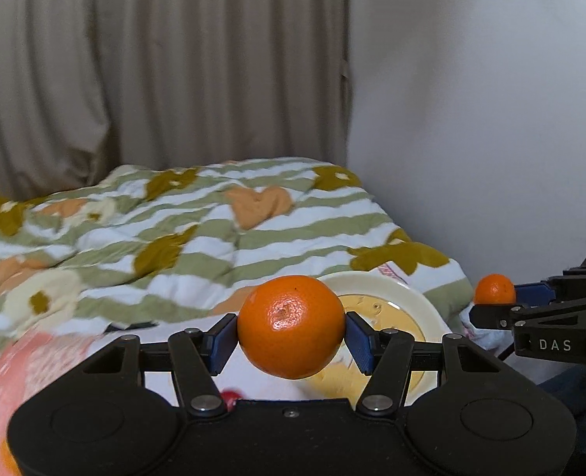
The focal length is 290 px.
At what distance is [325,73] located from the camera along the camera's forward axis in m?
1.22

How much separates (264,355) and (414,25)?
1.06 metres

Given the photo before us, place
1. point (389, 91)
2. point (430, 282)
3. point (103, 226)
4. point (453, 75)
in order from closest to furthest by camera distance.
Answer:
point (430, 282) → point (453, 75) → point (103, 226) → point (389, 91)

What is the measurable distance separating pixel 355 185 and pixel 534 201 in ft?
2.20

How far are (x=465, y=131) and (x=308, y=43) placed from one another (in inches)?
33.19

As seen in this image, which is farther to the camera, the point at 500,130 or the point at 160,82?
the point at 160,82

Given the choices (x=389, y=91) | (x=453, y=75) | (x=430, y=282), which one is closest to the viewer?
(x=430, y=282)

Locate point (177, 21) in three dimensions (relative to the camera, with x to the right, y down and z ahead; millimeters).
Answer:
(-480, -924, 903)

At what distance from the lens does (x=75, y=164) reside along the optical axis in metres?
1.03

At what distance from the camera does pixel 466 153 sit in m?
0.70

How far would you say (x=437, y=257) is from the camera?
586mm

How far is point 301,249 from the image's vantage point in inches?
30.35

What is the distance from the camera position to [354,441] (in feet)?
0.15

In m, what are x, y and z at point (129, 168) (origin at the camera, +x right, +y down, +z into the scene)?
(-0.729, -0.321, 1.137)

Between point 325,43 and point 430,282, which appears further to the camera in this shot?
point 325,43

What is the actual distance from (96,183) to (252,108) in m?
0.81

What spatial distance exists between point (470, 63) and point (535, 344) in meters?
0.81

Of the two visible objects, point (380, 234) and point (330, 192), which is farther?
point (330, 192)

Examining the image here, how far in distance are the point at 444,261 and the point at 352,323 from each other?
0.54m

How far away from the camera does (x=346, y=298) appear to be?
0.38m

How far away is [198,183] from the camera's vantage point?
1.05 meters

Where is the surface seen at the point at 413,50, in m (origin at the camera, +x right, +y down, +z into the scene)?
(0.404, -0.640, 0.771)

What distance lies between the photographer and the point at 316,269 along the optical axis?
0.64 metres
